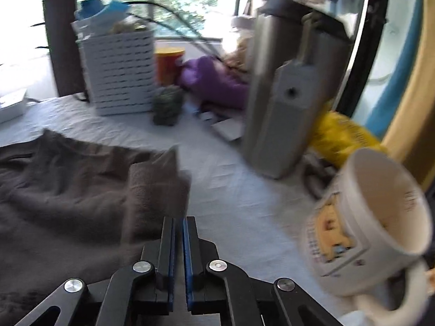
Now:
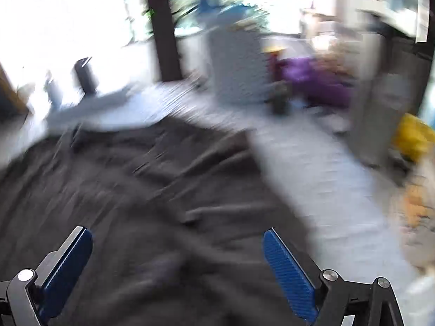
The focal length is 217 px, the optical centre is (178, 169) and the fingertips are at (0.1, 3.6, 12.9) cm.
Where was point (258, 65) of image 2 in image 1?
[141, 69]
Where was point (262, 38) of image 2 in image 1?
[159, 41]
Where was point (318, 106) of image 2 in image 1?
[209, 112]
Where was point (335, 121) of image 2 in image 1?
[226, 126]
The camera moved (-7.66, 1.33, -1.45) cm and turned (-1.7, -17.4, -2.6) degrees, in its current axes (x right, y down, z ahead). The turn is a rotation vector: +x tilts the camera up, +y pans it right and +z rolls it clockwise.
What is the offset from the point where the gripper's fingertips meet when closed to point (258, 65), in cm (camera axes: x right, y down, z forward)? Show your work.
In image 1: (141, 69)
Lens distortion: too large to triangulate
Estimated depth ≈ 26.2 cm
Right of the camera ≈ 11.0 cm
Down from the camera ≈ -14.5 cm
From the fingertips = (right, down, depth) − fingertips = (11.0, -14.5, 26.2) − (0.1, 3.6, 12.9) = (10.9, -18.1, 13.3) cm
Is that point where the fingertips would close? no
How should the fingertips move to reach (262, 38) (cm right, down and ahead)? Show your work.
In image 1: (159, 41)
Lens distortion: too large to triangulate
Estimated depth ≈ 23.3 cm
Right of the camera ≈ 11.1 cm
Down from the camera ≈ -17.4 cm
From the fingertips = (right, down, depth) − fingertips = (11.1, -17.4, 23.3) − (0.1, 3.6, 12.9) = (11.0, -21.0, 10.4) cm
Is that point where the fingertips would close? no
